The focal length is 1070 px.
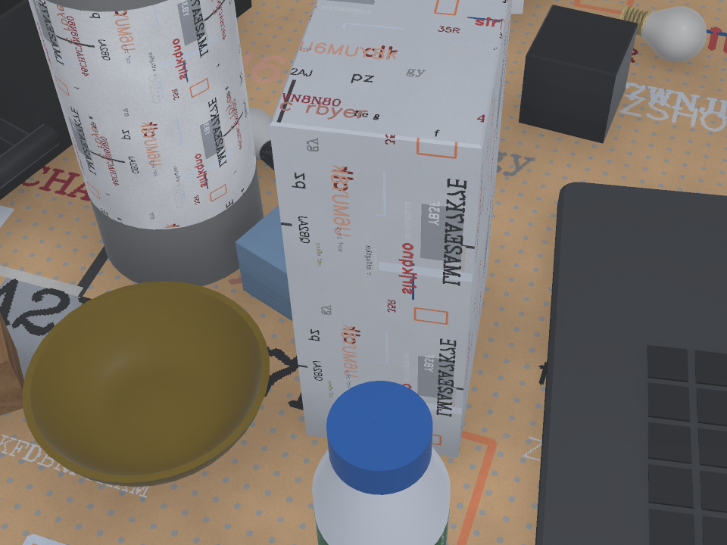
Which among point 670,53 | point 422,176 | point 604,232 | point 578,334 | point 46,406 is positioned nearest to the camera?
point 422,176

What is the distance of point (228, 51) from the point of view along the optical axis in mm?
416

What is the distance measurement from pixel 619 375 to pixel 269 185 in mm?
196

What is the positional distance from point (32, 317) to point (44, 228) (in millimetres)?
55

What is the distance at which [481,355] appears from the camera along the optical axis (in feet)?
1.501

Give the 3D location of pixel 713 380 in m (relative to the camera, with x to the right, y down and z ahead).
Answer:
(0.140, 0.043, 0.430)

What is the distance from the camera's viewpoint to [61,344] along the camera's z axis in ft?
1.431

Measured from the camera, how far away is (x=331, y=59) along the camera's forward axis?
0.327m

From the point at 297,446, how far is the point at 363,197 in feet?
0.470

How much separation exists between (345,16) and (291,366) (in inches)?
6.65

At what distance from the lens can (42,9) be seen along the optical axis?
0.384 meters

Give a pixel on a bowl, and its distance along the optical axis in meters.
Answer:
(146, 383), 0.447 meters

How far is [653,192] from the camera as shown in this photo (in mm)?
502

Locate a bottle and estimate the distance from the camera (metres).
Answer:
(381,471), 0.293 metres

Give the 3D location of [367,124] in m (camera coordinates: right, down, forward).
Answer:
(0.001, -0.042, 0.307)

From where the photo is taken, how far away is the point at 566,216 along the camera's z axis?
1.618ft

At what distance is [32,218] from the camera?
20.40 inches

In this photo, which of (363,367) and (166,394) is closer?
(363,367)

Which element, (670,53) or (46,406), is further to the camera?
(670,53)
